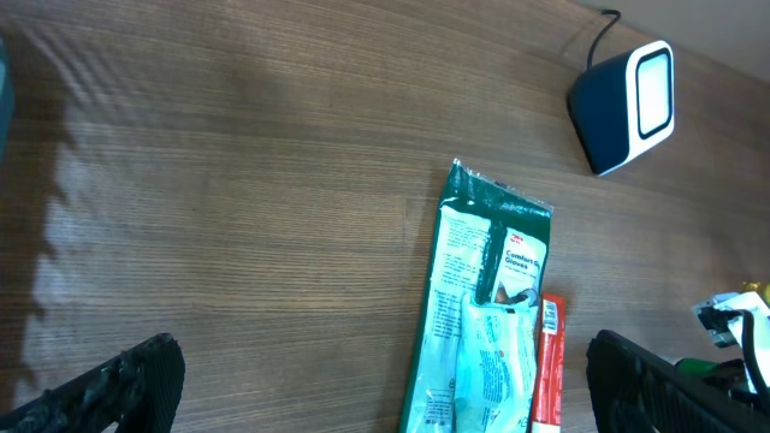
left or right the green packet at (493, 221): right
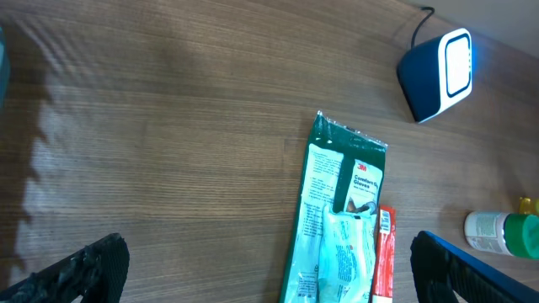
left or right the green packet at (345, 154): right
